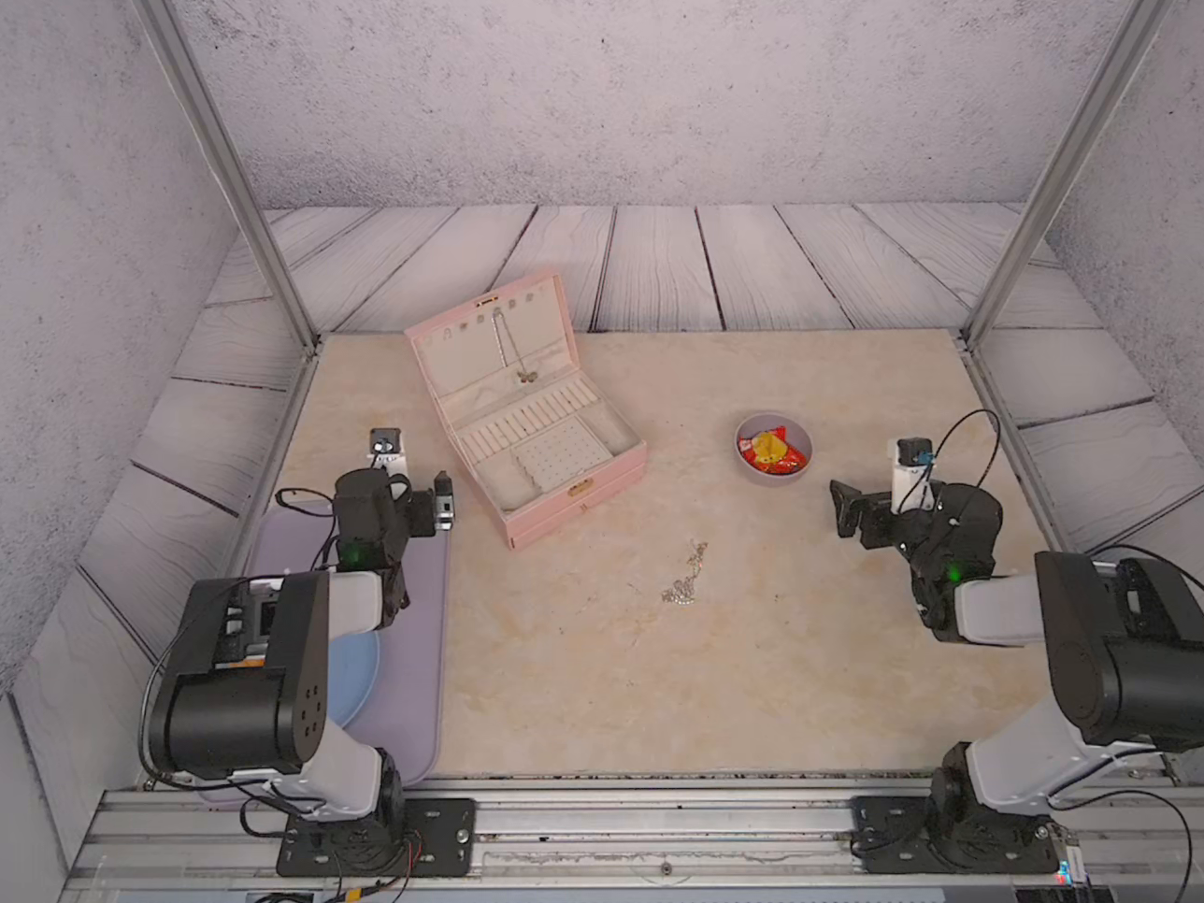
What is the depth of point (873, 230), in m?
1.113
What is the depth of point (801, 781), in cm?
81.0
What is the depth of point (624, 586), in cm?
93.4
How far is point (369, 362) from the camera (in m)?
1.227
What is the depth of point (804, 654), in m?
0.879
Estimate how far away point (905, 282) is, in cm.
119.4
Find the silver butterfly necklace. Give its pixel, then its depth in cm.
(498, 316), 97.8 cm
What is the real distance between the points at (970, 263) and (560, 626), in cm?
87.4
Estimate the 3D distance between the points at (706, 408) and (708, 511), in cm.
19.2
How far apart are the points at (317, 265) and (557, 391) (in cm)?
45.8
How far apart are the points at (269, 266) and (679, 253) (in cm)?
65.4
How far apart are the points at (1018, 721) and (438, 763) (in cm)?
59.1
